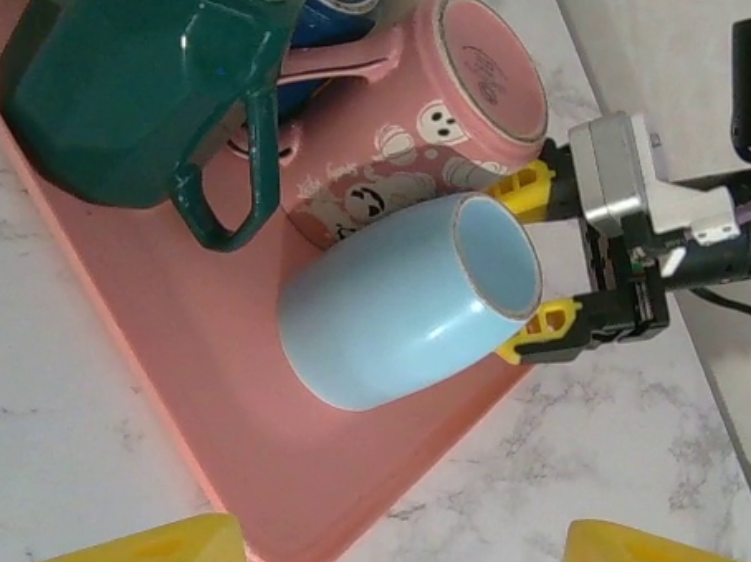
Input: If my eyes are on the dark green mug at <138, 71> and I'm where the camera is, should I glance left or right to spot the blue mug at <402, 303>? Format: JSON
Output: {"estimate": "right"}
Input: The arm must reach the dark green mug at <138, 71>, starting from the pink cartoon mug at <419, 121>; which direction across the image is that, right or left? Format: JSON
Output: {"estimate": "left"}
